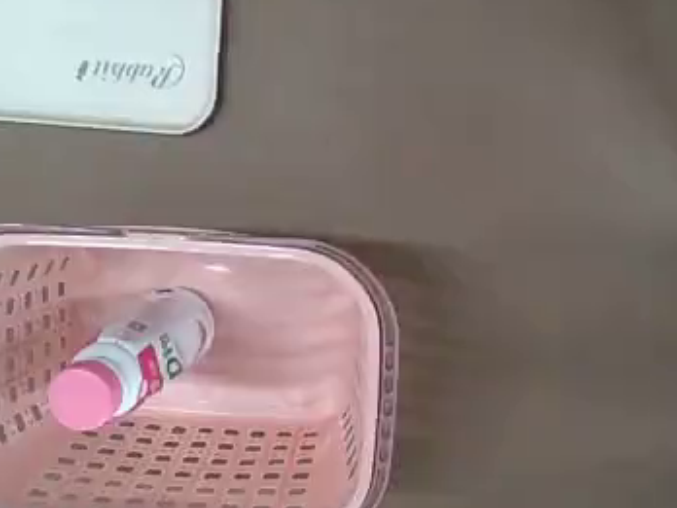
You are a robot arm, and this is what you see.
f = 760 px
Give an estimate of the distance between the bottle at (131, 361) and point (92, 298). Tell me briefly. 7.4 in
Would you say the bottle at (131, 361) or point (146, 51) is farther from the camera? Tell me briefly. Point (146, 51) is farther.
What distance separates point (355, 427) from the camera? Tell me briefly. That's 21.9 in.
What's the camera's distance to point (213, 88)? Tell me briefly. Estimated at 24.2 in.
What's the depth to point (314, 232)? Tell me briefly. I'd estimate 24.7 in.
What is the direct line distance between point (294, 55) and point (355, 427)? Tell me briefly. roughly 11.7 in
